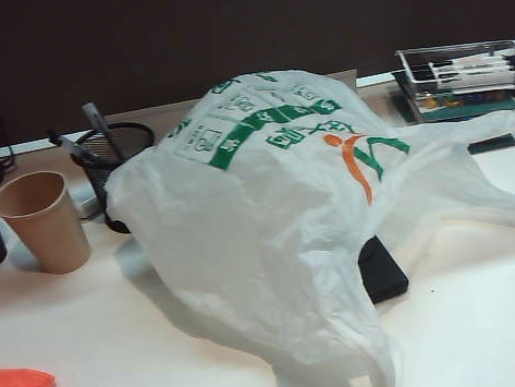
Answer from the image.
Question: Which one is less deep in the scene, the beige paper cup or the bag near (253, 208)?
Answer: the bag

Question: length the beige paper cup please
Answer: 11.0 centimetres

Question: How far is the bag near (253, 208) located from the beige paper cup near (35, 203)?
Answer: 29.0 centimetres

